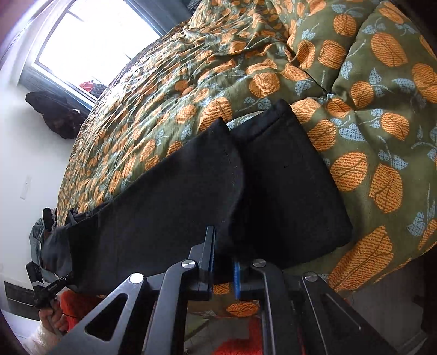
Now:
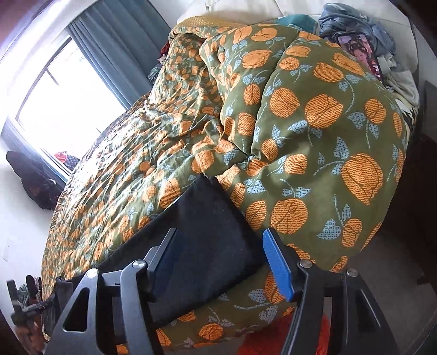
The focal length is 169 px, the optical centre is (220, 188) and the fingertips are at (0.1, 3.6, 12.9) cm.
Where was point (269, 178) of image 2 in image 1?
[363, 128]
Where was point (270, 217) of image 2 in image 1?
[370, 181]
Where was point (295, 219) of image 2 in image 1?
[394, 195]
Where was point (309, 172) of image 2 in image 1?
[408, 142]
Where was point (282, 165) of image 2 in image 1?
[377, 119]
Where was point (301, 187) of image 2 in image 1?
[399, 157]
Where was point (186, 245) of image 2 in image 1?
[236, 187]
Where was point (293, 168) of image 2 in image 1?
[394, 129]
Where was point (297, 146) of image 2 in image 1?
[397, 105]
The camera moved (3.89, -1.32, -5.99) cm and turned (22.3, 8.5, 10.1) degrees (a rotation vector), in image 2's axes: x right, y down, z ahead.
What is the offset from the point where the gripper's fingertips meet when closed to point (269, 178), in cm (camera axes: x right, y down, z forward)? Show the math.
Match in image 1: (363, 128)
Lens distortion: too large to triangulate
Depth ≈ 18.1 cm
Right of the camera ≈ 5.4 cm
Down from the camera ≈ -1.1 cm
Offset = (right, down, depth) − fingertips = (5.4, -1.1, 18.1) − (0.1, 3.6, 12.9) = (5.3, -4.7, 5.2) cm
Would the fingertips close on that exact spot? no
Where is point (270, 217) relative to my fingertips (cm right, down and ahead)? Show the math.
Match in image 1: (370, 181)
Lens distortion: too large to triangulate
Depth ≈ 14.9 cm
Right of the camera ≈ 4.5 cm
Down from the camera ≈ 2.7 cm
Offset = (right, down, depth) − fingertips = (4.5, 2.7, 14.9) − (0.1, 3.6, 12.9) = (4.4, -0.9, 2.0) cm
Would the fingertips close on that exact spot? no
